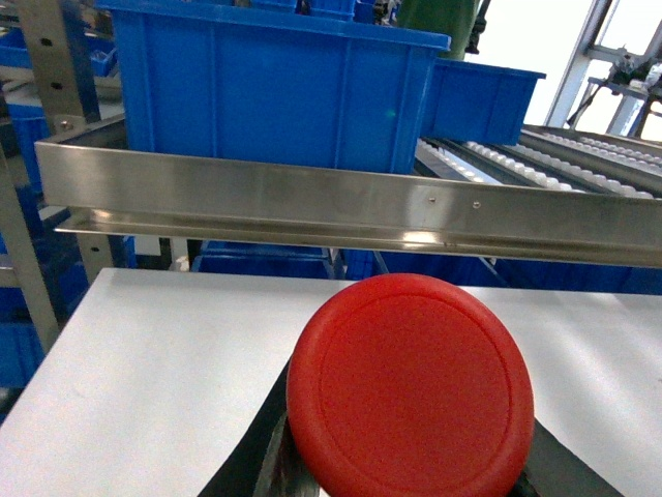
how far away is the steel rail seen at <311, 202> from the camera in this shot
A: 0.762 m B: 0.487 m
B: 0.487 m
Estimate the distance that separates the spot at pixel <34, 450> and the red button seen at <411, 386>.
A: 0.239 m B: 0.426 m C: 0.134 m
B: 0.426 m
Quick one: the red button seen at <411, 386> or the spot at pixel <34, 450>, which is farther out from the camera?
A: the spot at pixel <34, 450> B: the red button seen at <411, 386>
A: the spot at pixel <34, 450>
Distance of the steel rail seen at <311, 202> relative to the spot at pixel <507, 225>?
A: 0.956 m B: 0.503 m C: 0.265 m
C: 0.265 m
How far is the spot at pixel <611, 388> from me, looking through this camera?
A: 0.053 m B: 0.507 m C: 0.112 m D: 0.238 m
B: 0.507 m
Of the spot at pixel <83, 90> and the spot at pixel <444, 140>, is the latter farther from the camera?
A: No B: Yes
B: Yes
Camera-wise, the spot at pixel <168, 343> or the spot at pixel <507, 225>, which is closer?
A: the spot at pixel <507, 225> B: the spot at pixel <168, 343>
B: the spot at pixel <168, 343>
